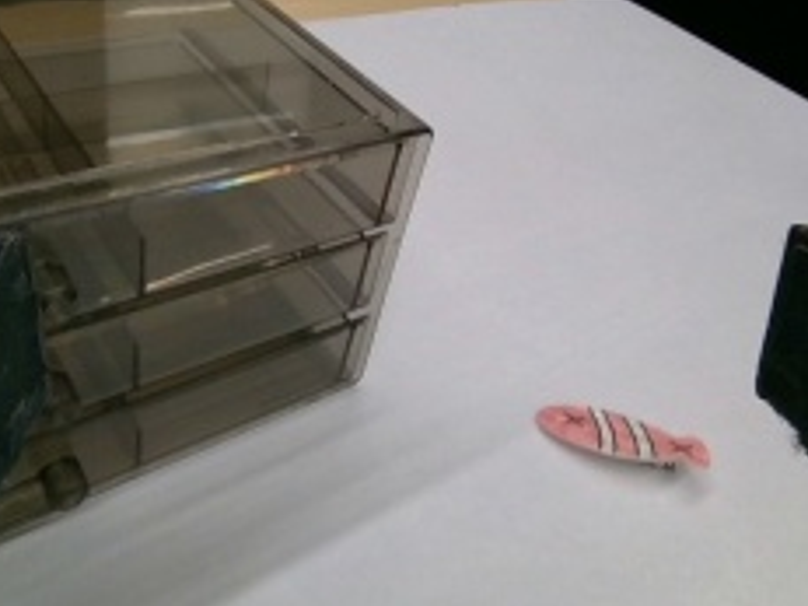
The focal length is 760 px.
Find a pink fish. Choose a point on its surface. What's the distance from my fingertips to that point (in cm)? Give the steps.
Where the fingertips would meet: pixel (421, 262), depth ≈ 11.2 cm
Pink fish: pixel (624, 439), depth ≈ 26.2 cm
Forward = object depth - fingertip depth = 26.2 - 11.2 = 15.0 cm
Right of the fingertips ≈ 8.4 cm
Down from the fingertips ≈ 6.4 cm
Straight-line distance = √(forward² + right² + down²) = √(15.0² + 8.4² + 6.4²) = 18.3 cm
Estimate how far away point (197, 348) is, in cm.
20.3
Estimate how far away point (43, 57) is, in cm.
26.4
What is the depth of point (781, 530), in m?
0.253
